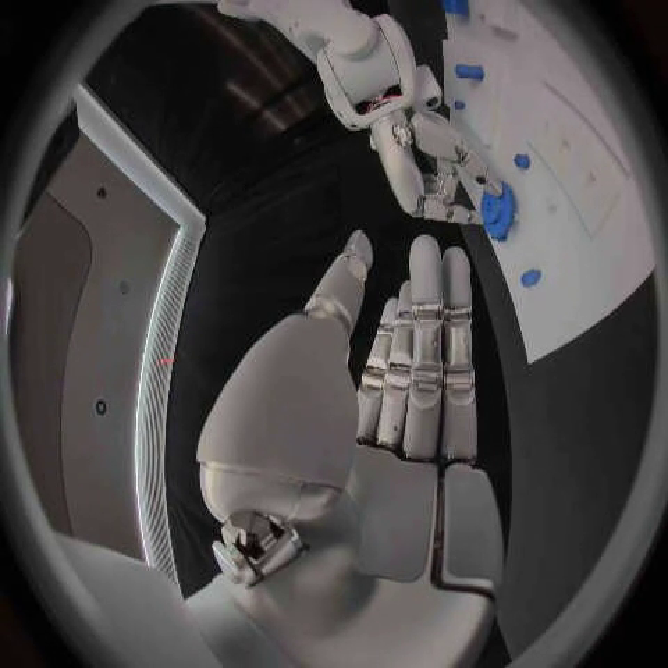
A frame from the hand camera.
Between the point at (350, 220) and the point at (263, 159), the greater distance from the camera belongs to the point at (263, 159).
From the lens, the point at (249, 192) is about 111 centimetres away.
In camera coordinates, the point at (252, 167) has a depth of 108 centimetres.
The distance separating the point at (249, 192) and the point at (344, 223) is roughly 84 centimetres.
